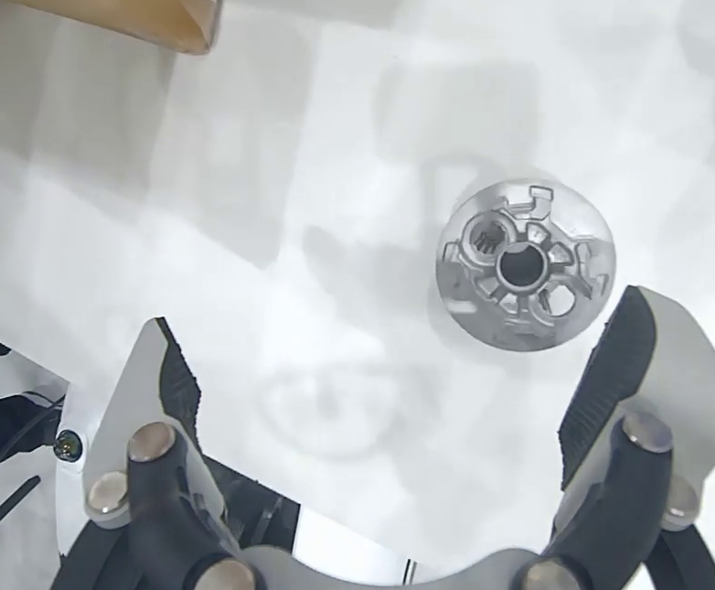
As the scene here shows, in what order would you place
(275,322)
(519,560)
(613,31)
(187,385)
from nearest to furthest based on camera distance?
1. (519,560)
2. (187,385)
3. (613,31)
4. (275,322)

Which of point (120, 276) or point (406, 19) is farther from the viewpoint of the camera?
point (120, 276)

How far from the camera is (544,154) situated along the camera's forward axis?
0.174 meters

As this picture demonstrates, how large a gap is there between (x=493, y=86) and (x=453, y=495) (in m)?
0.196

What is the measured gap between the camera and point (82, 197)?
0.870 ft

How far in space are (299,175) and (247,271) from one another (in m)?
0.058

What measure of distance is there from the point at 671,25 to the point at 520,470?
0.204 meters

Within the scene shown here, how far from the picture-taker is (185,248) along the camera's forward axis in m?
0.248

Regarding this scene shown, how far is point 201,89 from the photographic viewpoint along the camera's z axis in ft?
0.736

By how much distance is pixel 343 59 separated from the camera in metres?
0.196

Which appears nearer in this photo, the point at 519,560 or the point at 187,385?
the point at 519,560

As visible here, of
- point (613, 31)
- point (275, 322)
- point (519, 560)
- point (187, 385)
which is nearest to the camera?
point (519, 560)

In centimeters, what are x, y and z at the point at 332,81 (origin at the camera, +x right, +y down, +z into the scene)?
(-1.3, -9.7, 20.0)

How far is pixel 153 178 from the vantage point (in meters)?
0.246

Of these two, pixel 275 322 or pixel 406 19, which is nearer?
pixel 406 19

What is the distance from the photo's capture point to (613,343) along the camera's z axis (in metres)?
0.089

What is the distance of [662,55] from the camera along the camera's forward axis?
0.494 feet

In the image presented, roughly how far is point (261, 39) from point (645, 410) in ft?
0.715

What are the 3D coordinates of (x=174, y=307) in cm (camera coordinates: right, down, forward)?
(-10.2, 0.8, 25.9)

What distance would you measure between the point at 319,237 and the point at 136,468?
0.496 feet

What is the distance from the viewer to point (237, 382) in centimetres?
25.6

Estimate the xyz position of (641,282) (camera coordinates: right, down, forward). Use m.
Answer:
(0.117, -0.004, 0.171)

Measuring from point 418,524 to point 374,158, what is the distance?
0.616 ft
